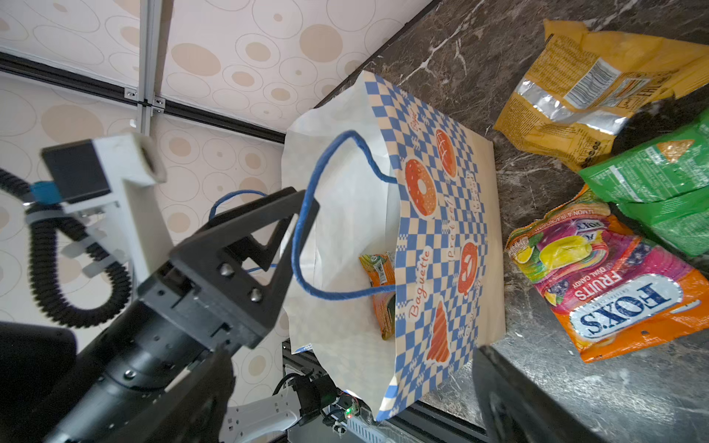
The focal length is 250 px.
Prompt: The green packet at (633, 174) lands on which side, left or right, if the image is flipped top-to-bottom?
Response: Right.

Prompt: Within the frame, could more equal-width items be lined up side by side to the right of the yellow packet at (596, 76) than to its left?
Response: No.

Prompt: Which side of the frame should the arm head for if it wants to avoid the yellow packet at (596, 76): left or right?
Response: Left.

